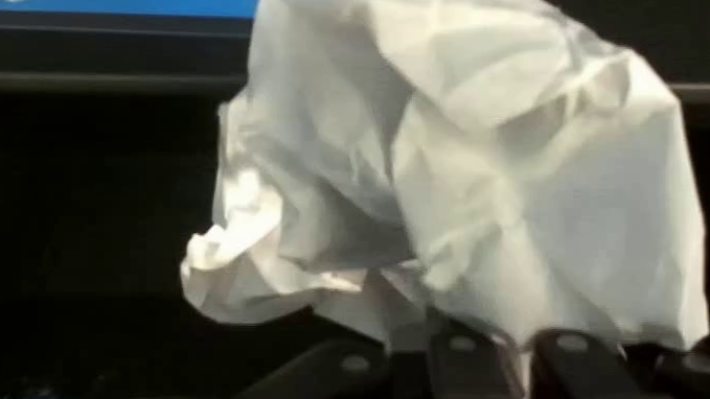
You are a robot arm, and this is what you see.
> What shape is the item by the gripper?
It is an irregular, crumpled shape with many folds and creases.
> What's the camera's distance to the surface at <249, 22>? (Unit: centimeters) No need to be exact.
23
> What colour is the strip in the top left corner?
The strip is bright blue.
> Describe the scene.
A crumpled, pale sheet that looks like paper or thin plastic fills much of the view, just above the dark gripper fingers at the bottom edge. The background is mostly black, with a strip of blue at the top left.
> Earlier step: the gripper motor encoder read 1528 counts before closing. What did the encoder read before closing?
1528 counts
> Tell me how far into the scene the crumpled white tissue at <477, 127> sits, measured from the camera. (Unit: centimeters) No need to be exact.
13
